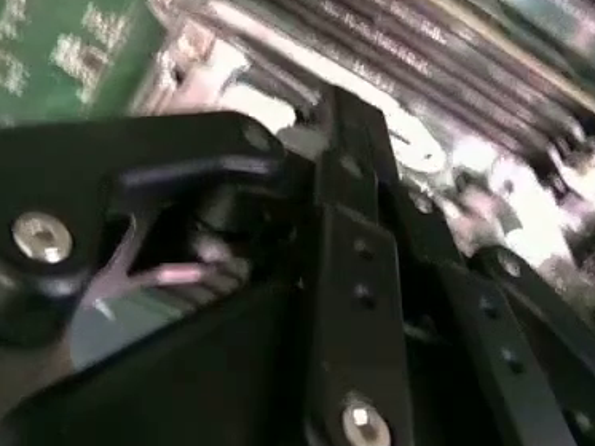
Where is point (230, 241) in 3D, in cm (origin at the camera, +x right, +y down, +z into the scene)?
(-1.2, 0.3, 11.0)

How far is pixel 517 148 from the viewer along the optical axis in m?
0.20

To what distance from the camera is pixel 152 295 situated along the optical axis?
0.820 ft

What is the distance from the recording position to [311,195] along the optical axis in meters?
0.11

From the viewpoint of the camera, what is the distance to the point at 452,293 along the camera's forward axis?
0.09m

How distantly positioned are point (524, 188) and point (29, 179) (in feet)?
0.57

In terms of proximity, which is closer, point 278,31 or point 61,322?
point 61,322

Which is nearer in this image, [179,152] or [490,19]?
[179,152]

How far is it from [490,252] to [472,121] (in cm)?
8.6

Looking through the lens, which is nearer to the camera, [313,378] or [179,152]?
[313,378]

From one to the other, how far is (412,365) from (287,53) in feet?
0.39

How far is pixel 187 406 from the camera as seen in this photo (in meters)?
0.07

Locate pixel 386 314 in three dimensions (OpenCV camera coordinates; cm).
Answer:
(1.1, 1.2, 8.2)

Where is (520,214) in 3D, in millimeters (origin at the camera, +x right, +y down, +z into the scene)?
(77, -3, 219)

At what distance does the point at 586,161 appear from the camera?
0.19 metres

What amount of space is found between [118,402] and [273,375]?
0.02m

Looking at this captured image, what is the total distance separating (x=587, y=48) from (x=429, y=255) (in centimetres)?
11.1

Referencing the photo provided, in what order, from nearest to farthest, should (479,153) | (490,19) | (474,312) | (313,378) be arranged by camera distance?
(313,378), (474,312), (490,19), (479,153)

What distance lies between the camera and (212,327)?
0.08 meters

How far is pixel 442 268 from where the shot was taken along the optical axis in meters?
0.10

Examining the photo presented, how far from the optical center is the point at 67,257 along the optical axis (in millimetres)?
72

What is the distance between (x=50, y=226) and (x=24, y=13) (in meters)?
0.13

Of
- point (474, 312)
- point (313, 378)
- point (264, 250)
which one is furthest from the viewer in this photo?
point (264, 250)
